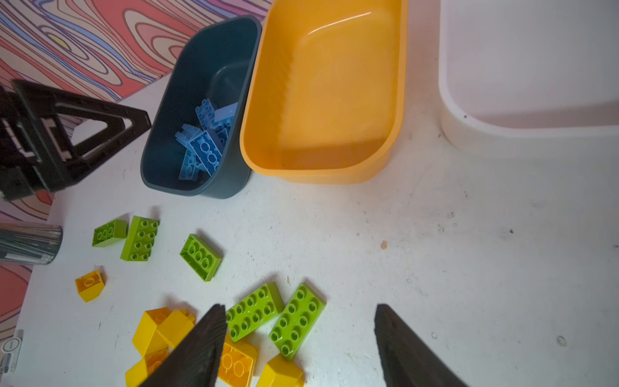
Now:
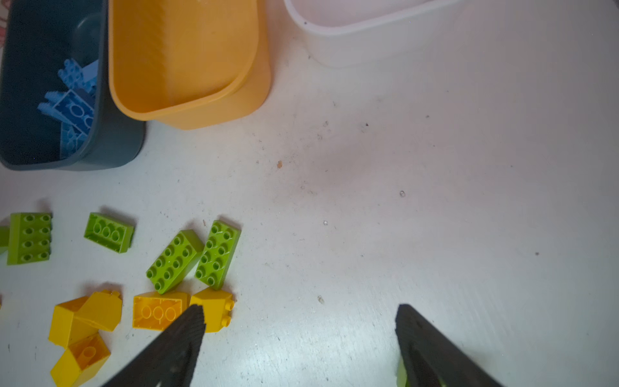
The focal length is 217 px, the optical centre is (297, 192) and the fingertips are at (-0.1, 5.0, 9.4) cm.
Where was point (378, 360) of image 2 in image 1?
out of view
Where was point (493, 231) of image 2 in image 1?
out of view
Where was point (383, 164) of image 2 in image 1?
[531, 289]
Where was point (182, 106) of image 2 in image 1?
[303, 172]
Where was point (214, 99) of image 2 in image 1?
[336, 174]
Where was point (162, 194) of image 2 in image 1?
[253, 236]
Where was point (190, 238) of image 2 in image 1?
[273, 294]
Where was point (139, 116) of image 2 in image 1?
[260, 171]
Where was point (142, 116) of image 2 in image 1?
[262, 172]
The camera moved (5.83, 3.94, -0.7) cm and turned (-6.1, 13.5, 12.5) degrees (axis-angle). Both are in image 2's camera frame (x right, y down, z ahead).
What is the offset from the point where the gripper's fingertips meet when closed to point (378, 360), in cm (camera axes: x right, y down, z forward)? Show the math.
Match in image 1: out of view, so can't triangulate
Depth ≈ 19.7 cm
Right of the camera ≈ 7.5 cm
Down from the camera ≈ 14.3 cm
Offset = (right, down, depth) − fingertips = (7.5, 14.3, 19.7) − (-0.1, 5.0, 9.4) = (7.6, 9.3, 10.3) cm
Would closing now pinch that exact spot? no
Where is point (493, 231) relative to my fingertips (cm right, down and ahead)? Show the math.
Match in image 1: out of view, so can't triangulate
Depth ≈ 18.5 cm
Right of the camera ≈ 16.8 cm
Down from the camera ≈ 3.1 cm
Offset = (right, down, depth) − fingertips = (16.8, 3.1, 18.5) − (-0.1, 5.0, 9.4) = (16.9, -1.9, 9.1) cm
Would closing now pinch that exact spot? no
